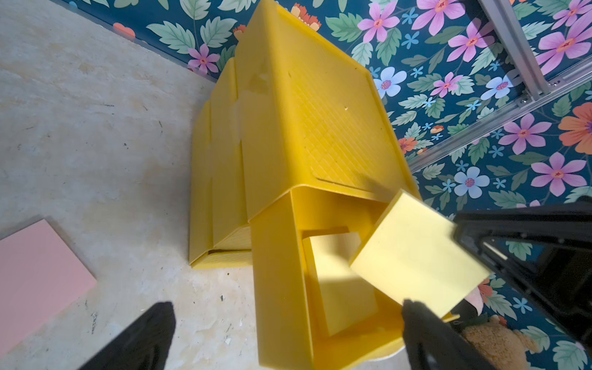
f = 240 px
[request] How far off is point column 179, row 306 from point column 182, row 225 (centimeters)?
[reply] 9.2
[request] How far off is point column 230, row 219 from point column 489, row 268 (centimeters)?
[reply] 19.5
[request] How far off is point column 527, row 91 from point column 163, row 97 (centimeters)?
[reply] 83.0
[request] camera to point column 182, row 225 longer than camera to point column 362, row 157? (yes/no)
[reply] yes
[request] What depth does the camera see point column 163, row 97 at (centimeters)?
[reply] 38.4
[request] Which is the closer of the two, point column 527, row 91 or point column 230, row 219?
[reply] point column 230, row 219
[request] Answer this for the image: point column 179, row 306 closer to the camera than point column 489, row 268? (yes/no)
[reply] no
